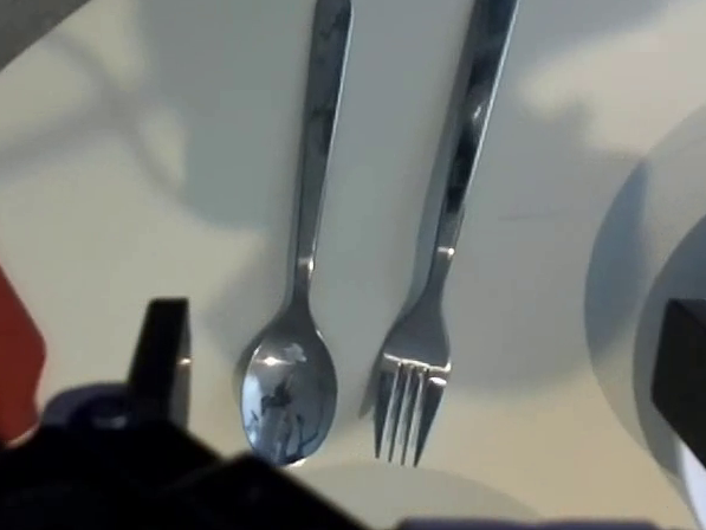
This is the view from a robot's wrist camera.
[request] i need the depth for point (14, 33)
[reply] Approx. 107.2 cm.
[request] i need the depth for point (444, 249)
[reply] Approx. 33.8 cm.
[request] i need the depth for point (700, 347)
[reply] Approx. 15.2 cm.
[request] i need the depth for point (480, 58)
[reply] Approx. 31.2 cm.
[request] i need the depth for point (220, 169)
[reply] Approx. 33.4 cm.
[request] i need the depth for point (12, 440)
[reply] Approx. 36.3 cm.
